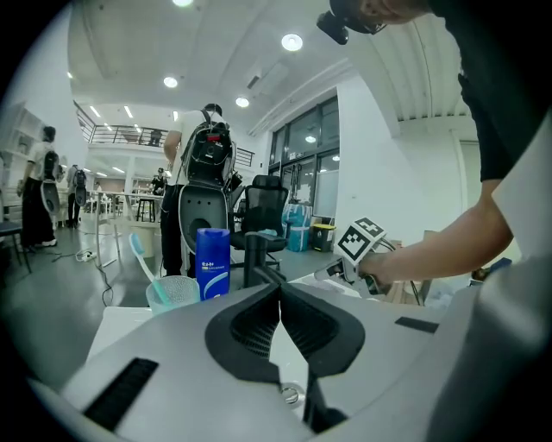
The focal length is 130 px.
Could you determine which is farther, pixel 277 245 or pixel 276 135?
pixel 276 135

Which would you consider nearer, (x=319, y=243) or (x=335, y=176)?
(x=319, y=243)

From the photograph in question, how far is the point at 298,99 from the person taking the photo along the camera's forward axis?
11.215 ft

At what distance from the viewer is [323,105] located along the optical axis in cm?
324.2

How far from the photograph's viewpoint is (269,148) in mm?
5204

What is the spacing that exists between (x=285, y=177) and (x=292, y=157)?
761mm

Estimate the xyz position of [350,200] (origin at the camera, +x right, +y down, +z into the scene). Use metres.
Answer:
(1.484, -0.396, 2.414)

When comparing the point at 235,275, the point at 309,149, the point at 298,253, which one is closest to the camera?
the point at 235,275

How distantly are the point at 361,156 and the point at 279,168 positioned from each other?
3024 mm

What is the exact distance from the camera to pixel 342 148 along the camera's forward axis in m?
2.516

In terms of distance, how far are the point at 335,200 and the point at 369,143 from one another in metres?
1.474

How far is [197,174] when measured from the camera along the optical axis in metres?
0.770

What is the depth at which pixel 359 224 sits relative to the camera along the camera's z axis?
236 millimetres

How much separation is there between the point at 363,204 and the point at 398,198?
632 millimetres

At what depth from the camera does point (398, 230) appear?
5.535 ft

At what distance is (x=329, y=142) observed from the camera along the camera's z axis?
311.1 centimetres

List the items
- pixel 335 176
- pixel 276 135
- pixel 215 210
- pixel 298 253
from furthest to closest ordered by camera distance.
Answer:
pixel 276 135, pixel 335 176, pixel 298 253, pixel 215 210

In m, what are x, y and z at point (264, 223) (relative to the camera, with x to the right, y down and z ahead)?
(-0.142, 0.032, 1.442)

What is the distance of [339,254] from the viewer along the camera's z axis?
7.848 feet

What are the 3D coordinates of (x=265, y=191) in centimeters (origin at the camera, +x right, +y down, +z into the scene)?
(-14.0, -34.3, 150.8)

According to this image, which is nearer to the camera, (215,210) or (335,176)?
(215,210)

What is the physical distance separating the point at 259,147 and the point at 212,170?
566.2cm

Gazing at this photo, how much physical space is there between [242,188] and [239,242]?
0.716 meters
